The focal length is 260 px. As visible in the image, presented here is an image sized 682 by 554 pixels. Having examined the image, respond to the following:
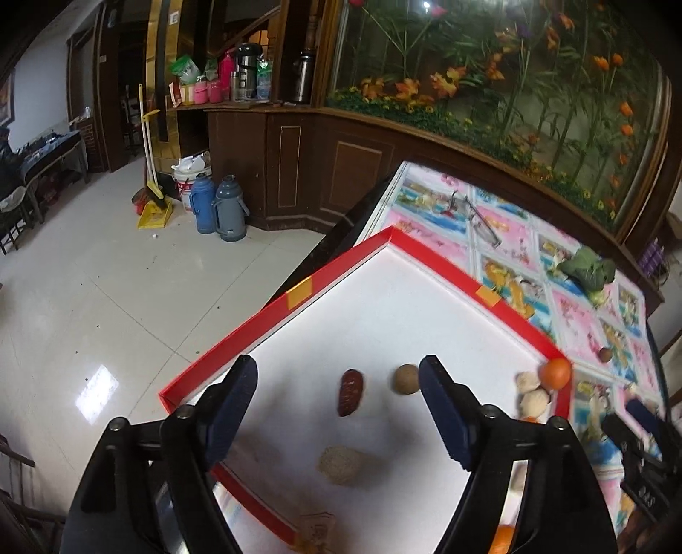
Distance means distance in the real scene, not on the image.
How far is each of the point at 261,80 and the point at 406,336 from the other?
1.46 meters

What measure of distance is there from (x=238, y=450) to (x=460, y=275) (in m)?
0.23

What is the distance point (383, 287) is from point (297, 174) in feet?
3.96

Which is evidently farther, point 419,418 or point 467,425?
point 419,418

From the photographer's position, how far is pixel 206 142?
4.680ft

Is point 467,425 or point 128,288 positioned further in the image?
point 128,288

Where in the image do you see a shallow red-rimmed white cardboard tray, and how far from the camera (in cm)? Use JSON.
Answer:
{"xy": [238, 341], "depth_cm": 15.4}

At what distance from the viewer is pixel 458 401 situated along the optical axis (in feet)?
0.26

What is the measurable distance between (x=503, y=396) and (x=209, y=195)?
1.45 metres

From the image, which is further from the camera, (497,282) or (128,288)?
(128,288)

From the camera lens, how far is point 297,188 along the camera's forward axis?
132.5 centimetres

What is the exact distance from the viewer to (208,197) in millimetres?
1219

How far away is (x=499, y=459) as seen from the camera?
49 mm

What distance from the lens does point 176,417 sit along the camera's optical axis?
2.54 inches

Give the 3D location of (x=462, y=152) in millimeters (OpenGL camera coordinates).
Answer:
(527, 575, -919)

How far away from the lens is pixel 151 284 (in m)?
1.10

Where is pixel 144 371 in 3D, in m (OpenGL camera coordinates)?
(-0.783, -0.338, -0.816)

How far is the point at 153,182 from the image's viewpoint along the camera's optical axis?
52.98 inches
